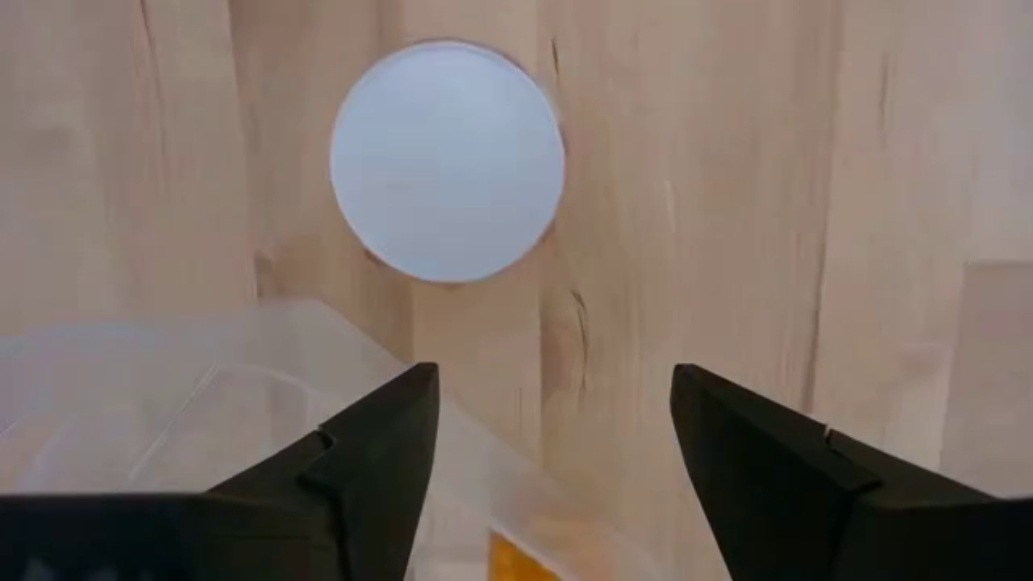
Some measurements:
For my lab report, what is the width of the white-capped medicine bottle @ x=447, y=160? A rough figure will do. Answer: 4cm wide.
